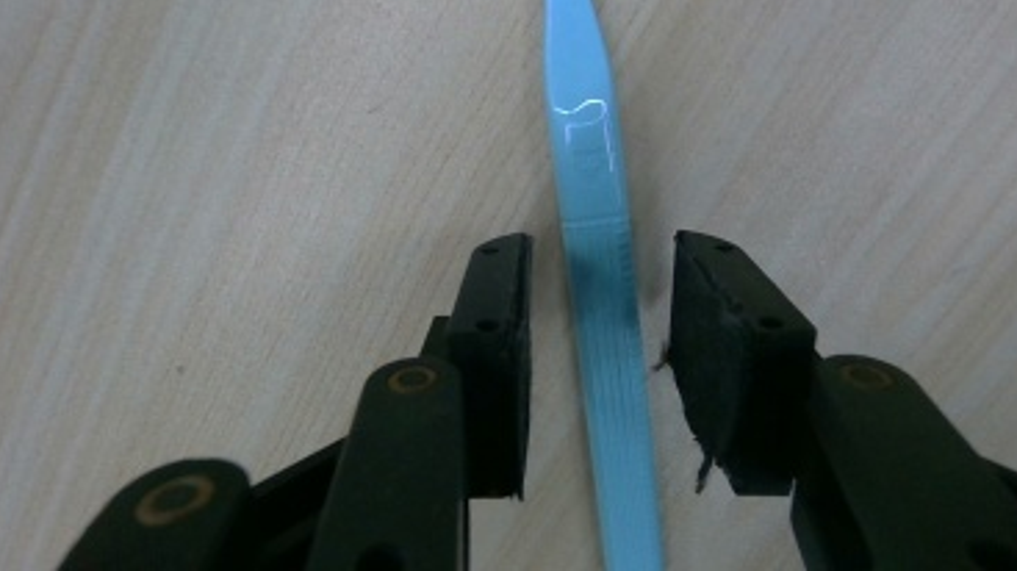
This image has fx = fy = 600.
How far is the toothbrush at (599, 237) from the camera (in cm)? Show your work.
True size ≈ 1.3 cm
Edge pixels: (562, 242), (631, 234)
Apparent size = √((631 − 562)² + (242 − 234)²) = 69 px
Distance from the camera = focal length × true size / apparent size = 600 × 1.3 / 69 = 11.3 cm
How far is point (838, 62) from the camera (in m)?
0.109
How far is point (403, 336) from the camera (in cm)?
12.0
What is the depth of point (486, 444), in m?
0.072
